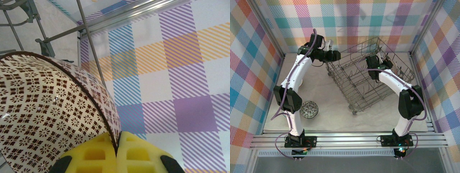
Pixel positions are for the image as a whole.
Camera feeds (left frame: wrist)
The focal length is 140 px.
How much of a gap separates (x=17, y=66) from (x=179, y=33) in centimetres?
41.8

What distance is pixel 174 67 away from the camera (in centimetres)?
39.6

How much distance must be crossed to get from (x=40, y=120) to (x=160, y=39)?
1.297ft

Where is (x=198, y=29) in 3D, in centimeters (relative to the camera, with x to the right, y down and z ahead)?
(23.2, -15.6, 38.1)

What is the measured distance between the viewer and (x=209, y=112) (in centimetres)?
34.8

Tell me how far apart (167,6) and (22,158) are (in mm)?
488

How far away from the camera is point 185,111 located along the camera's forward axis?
1.217ft

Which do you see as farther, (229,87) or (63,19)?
(63,19)

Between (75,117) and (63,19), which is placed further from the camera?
(63,19)

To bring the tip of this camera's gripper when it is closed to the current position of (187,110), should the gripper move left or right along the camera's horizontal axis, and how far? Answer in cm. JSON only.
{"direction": "right", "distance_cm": 19.3}

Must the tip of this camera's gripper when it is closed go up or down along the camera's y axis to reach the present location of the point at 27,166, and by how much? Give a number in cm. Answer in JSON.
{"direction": "down", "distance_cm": 3.4}

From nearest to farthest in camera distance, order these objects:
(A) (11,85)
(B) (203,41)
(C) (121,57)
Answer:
(A) (11,85) < (B) (203,41) < (C) (121,57)

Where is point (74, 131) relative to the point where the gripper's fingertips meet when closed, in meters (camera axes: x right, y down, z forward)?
(-0.041, 0.010, 0.049)

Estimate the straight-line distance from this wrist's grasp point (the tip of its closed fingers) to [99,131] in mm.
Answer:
43

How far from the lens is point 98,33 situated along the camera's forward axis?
51.6 cm

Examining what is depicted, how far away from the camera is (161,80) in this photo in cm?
40.7

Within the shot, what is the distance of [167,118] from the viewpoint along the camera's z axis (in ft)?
1.273

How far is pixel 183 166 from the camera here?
357mm

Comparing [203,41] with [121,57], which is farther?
[121,57]

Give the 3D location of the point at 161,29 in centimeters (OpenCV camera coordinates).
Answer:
(14.6, -17.2, 42.4)

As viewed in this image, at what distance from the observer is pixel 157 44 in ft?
1.389

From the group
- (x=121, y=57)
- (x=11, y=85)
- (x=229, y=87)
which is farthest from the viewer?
(x=121, y=57)

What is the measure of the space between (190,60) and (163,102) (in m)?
0.136

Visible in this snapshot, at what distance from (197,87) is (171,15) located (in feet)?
0.732

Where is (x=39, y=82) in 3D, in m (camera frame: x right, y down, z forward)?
(-0.066, -0.004, 0.127)

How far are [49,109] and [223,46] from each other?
420 mm

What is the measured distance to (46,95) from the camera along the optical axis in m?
0.137
